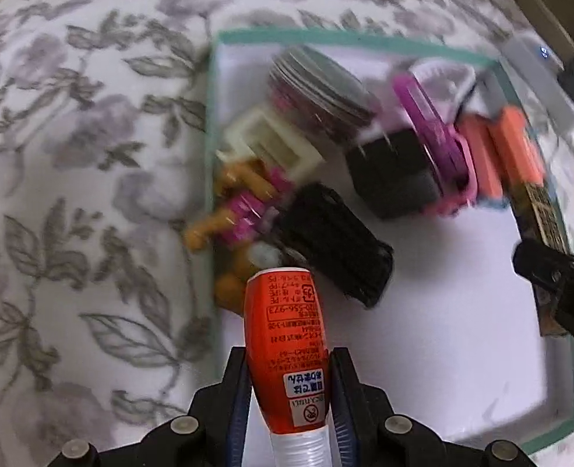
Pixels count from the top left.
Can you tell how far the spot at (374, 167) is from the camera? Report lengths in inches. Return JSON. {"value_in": 6.6}
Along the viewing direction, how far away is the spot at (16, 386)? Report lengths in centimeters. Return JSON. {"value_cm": 16.4}
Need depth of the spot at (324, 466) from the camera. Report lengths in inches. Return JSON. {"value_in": 4.1}
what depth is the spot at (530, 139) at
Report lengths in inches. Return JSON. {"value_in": 7.9}
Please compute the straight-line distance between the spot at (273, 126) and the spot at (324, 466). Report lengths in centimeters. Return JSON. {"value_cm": 16.8}
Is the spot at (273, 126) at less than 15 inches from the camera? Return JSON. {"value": true}
